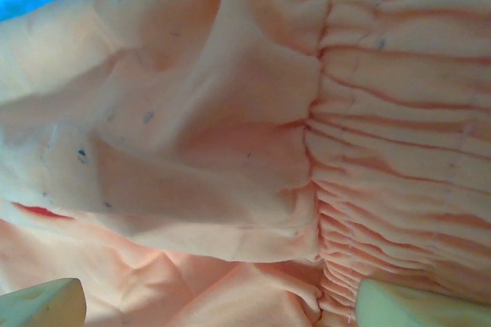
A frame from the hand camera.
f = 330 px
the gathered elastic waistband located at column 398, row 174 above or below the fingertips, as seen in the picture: Above
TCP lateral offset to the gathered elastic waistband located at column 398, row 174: Right 0.040 m
